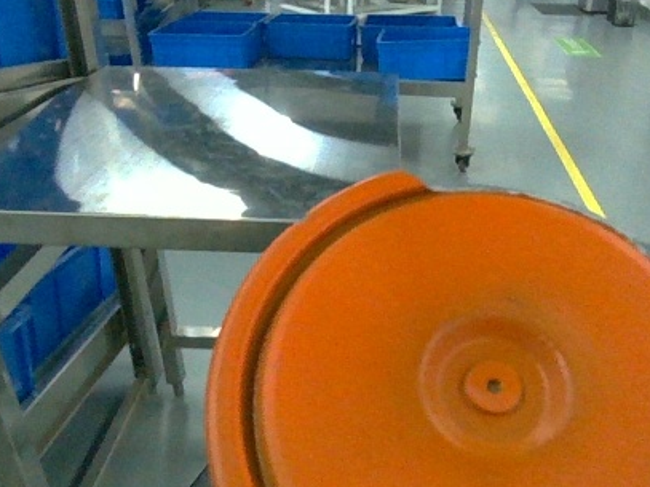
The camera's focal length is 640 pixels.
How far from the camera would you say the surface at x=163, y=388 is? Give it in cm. 159.5
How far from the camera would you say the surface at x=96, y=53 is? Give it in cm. 116.8
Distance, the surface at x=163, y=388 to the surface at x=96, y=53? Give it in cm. 82.0
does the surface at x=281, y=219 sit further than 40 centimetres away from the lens Yes
